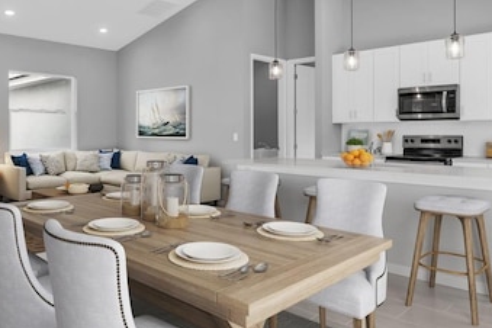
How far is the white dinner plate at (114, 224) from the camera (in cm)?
206.4
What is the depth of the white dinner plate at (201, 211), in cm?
245.3
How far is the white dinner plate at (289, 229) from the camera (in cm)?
202.8
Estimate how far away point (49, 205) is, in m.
2.530
